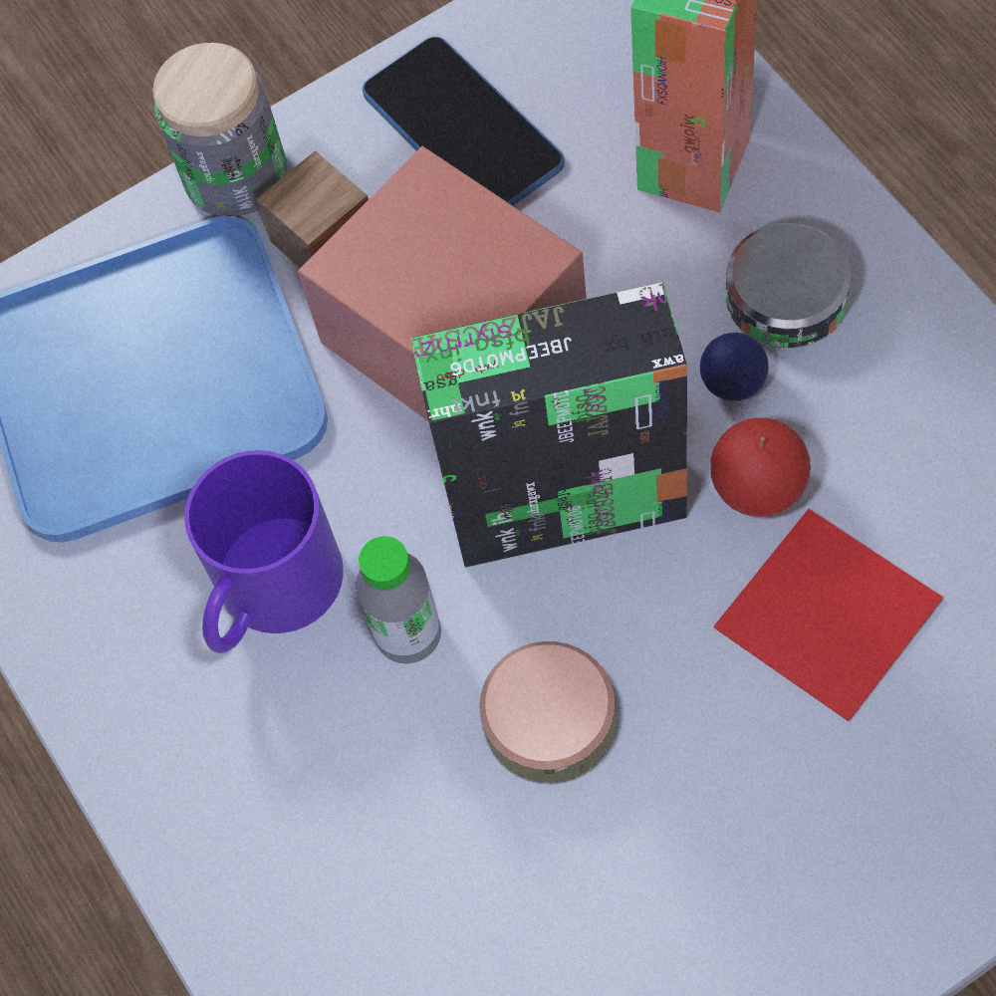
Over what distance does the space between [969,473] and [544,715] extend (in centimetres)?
33.5

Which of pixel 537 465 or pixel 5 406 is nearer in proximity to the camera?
pixel 537 465

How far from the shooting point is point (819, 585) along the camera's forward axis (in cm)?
129.4

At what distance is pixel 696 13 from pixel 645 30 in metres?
0.038

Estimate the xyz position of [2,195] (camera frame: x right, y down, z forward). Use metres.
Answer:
(-0.652, -0.397, 2.607)

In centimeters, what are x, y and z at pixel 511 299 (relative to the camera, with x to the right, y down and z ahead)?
(0.9, -13.0, 129.7)

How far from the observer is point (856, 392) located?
135.6 cm

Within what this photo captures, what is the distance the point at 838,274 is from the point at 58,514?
22.04 inches

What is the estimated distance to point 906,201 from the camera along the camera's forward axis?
8.155 ft

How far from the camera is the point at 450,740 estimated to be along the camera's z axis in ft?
4.173

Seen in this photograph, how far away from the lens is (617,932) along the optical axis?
1.210 metres

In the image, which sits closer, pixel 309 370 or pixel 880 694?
pixel 880 694

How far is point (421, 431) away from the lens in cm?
137.1

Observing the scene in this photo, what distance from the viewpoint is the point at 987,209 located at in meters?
2.471

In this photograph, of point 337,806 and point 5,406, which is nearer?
point 337,806

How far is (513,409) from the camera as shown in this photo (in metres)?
1.143

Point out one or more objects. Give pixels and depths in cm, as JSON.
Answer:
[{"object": "box", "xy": [559, 422], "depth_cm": 116.9}, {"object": "jar", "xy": [218, 127], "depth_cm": 136.5}]

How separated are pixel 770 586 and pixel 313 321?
1.248 ft
